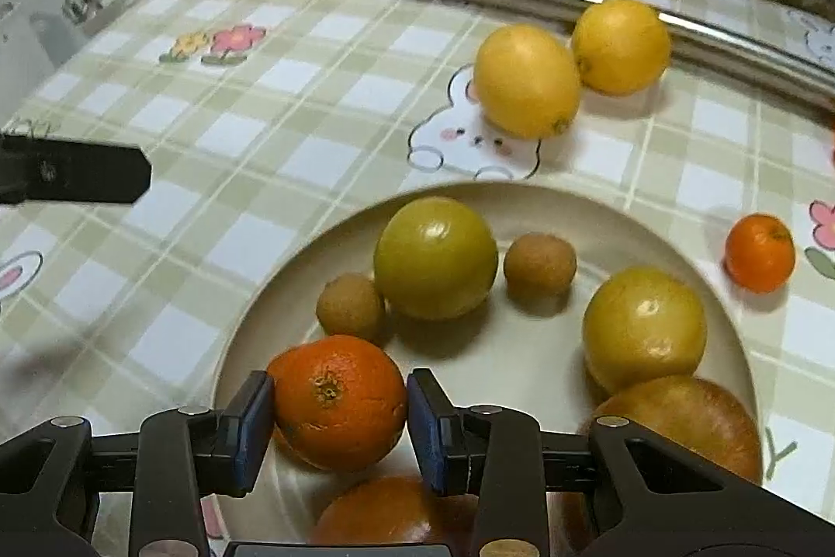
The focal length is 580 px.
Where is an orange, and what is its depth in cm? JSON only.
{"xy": [338, 402], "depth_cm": 13.2}
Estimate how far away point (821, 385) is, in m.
0.179
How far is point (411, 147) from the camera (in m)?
0.307
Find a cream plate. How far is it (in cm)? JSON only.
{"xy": [507, 356], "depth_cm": 21.8}
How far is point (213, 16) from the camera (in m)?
0.444
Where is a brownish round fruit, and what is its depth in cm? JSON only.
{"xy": [542, 264], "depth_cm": 21.5}
